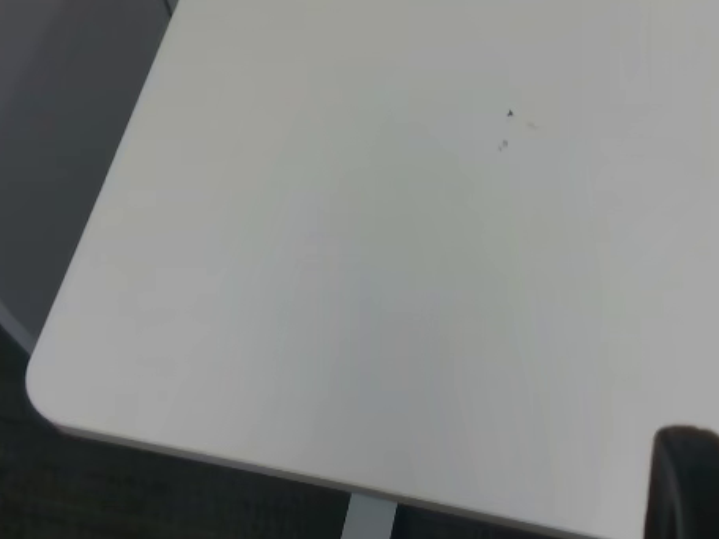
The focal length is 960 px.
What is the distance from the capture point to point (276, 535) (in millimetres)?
1414

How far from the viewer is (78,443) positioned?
1507 mm

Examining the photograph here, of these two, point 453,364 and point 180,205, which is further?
point 180,205

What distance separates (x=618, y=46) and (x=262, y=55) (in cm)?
21.8

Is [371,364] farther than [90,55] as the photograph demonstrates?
No

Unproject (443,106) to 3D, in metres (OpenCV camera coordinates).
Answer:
(0.050, -0.098, 0.574)

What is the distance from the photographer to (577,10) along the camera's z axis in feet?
1.96

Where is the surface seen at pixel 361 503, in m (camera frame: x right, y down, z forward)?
(0.004, 0.342, 1.408)

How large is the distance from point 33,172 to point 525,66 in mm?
563

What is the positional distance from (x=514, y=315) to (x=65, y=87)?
634 mm

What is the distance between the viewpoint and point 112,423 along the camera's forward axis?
0.50 metres

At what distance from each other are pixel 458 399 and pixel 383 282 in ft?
0.26

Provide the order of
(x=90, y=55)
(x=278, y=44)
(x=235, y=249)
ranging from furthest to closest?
(x=90, y=55) > (x=278, y=44) > (x=235, y=249)

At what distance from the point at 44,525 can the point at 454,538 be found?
23.56 inches

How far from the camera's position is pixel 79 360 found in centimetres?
52.1

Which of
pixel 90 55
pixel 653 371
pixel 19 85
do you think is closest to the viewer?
pixel 653 371

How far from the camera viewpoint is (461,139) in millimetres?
563

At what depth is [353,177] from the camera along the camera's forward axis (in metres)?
0.56

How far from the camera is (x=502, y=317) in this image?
0.51 m

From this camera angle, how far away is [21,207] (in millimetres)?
957

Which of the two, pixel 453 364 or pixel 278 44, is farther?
pixel 278 44

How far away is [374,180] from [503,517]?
204 millimetres

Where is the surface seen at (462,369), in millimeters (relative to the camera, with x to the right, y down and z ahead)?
(54, 52, 501)
